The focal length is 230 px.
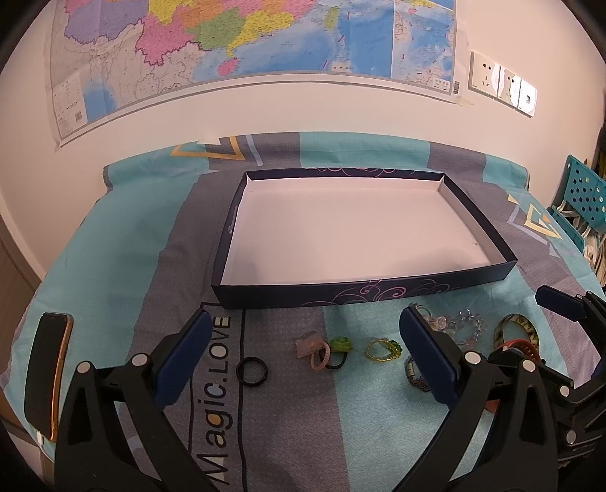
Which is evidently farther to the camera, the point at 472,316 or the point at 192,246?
the point at 192,246

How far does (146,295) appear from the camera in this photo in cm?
18.2

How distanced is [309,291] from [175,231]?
184 millimetres

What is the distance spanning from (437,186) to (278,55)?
1.087ft

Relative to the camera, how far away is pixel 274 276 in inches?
8.01

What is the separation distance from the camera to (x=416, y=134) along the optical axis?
380 mm

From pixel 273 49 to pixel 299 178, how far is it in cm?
23.3

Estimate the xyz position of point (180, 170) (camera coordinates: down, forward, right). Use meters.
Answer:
(-0.140, 0.379, -0.236)

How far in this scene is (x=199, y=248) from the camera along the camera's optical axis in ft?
0.75

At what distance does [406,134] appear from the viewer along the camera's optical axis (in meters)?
0.38

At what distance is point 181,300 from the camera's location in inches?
7.13

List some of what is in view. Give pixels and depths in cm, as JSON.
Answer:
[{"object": "box", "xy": [489, 242], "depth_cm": 21.5}]

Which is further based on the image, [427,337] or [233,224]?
[233,224]

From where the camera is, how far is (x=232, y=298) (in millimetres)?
168

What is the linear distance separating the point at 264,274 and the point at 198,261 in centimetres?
7.2

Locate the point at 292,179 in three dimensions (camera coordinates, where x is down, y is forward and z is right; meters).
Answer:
(-0.086, 0.301, -0.016)

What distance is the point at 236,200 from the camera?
250 millimetres

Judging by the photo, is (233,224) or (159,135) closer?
(233,224)
